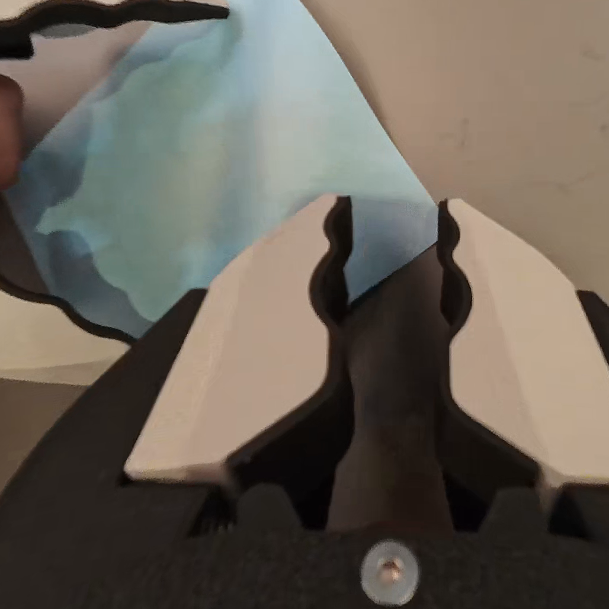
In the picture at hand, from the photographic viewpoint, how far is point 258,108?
0.173m

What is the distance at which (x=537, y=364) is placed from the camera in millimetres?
73

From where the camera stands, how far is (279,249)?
0.105m

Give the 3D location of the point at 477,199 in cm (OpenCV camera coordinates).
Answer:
(5.3, -3.2, 13.4)

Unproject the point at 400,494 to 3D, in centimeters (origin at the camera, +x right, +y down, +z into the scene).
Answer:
(3.0, 5.4, 14.5)

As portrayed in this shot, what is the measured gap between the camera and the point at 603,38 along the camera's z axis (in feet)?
0.379

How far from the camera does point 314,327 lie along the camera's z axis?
85mm

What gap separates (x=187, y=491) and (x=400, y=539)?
28mm

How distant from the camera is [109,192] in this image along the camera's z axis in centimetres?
20.5

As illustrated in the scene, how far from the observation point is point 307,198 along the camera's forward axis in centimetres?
16.2

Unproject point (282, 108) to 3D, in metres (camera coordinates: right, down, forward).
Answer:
(-0.007, -0.071, 0.168)

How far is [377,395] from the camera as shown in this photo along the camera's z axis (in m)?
0.149

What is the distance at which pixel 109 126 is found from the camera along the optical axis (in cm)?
20.7
